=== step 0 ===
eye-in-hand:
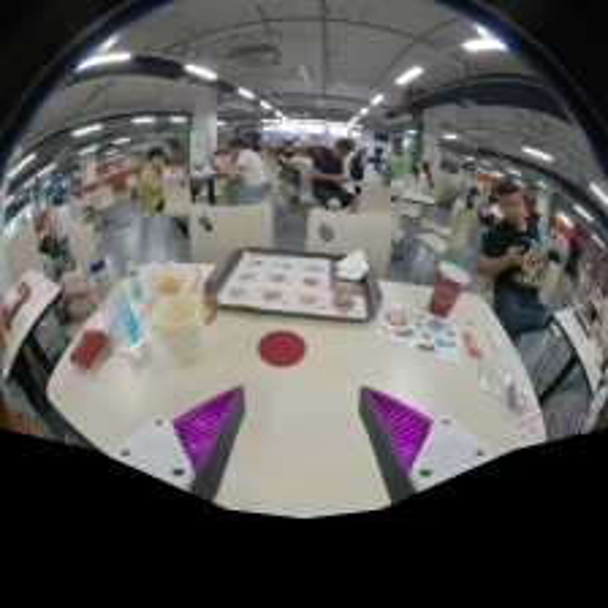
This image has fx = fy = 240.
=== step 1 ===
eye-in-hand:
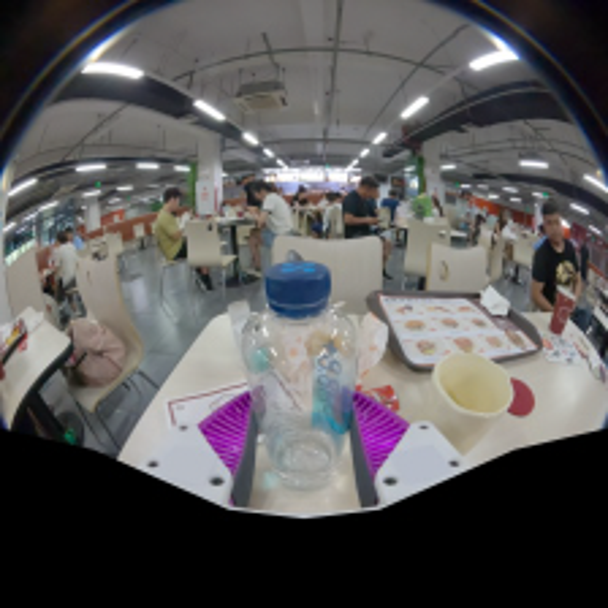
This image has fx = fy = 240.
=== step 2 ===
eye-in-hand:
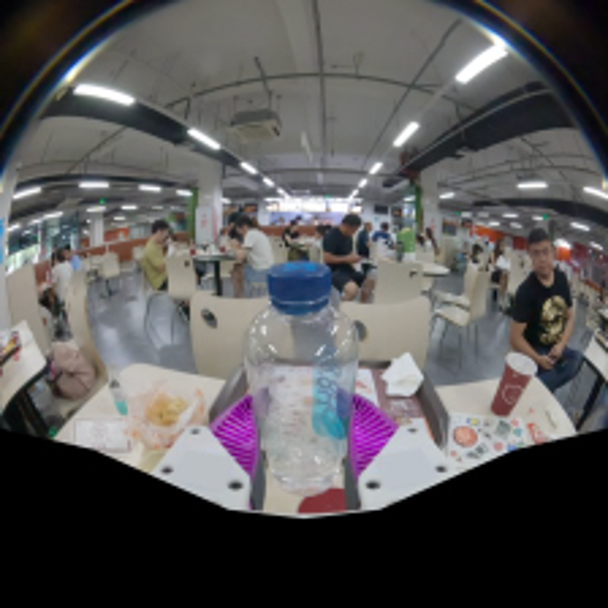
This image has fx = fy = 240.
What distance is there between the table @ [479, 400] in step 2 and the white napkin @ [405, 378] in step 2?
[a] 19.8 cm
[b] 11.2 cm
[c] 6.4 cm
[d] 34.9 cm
a

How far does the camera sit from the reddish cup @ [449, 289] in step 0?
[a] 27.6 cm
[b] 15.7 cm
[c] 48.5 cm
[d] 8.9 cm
c

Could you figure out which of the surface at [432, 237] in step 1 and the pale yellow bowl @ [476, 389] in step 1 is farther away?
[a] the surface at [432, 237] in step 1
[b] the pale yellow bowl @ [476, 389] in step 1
a

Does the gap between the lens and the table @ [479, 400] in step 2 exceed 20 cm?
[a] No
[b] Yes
b

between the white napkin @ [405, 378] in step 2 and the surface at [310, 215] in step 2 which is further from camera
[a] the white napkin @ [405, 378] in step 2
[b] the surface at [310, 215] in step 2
b

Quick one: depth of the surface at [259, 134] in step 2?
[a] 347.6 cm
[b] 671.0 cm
a

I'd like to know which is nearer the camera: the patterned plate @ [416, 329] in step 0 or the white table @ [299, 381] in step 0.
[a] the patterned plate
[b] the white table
b

